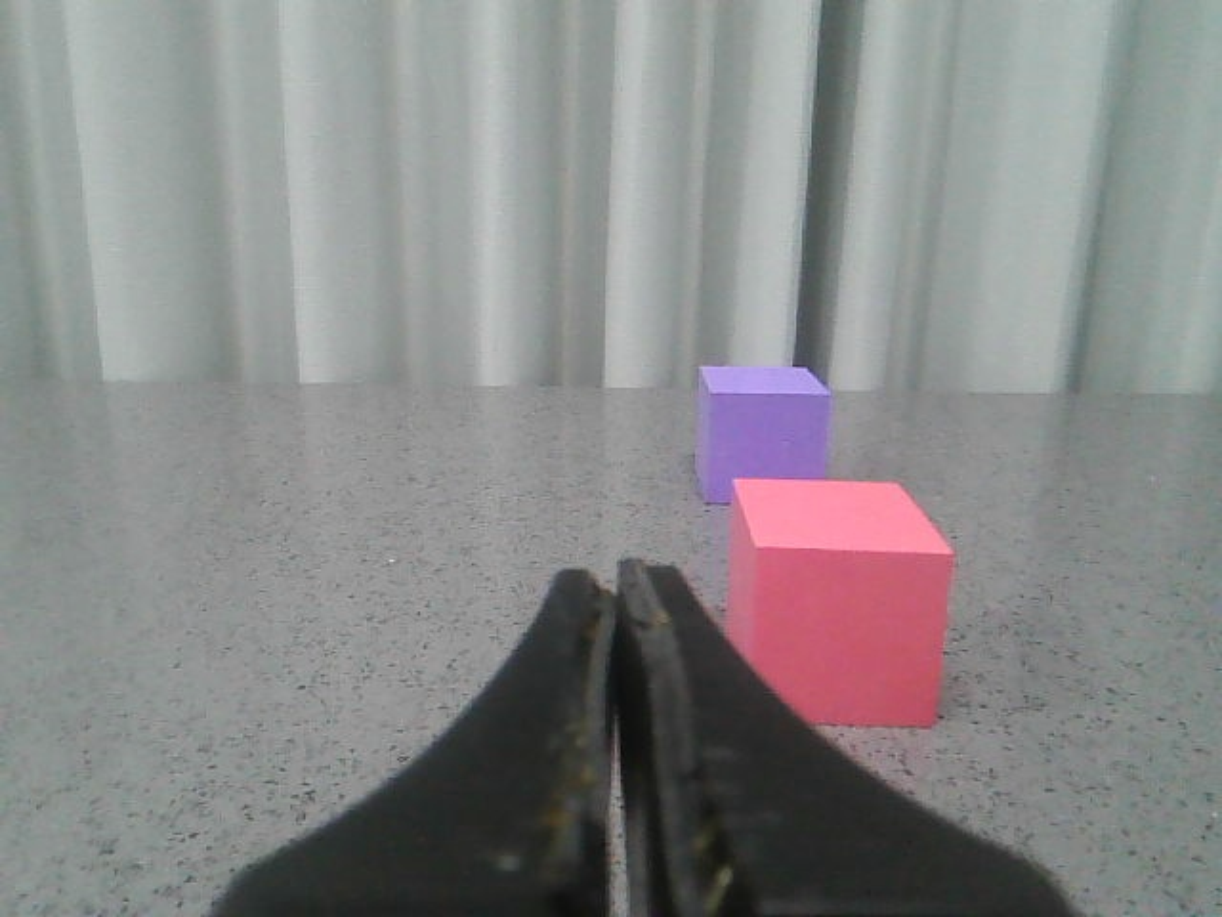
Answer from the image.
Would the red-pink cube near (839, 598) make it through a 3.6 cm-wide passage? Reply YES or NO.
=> NO
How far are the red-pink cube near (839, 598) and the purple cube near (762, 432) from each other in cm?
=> 19.2 cm
